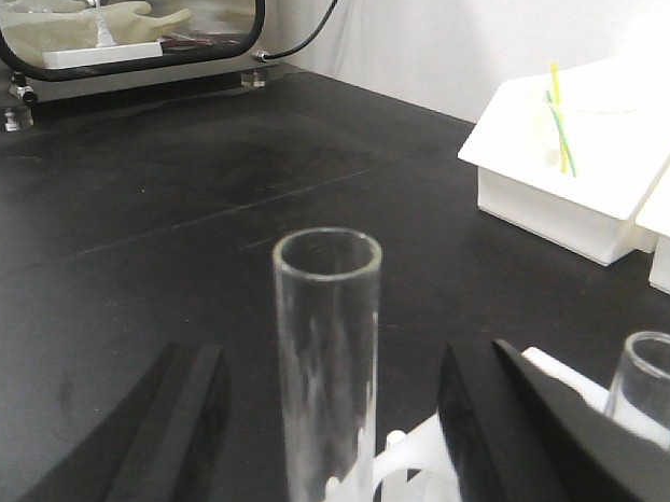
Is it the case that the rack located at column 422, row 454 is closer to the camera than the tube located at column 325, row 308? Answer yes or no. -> no
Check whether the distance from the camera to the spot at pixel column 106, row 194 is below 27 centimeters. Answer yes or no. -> no
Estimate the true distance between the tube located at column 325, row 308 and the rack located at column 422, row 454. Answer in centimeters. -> 7.4 centimeters
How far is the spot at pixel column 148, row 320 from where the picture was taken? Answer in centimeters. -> 38.1 centimeters
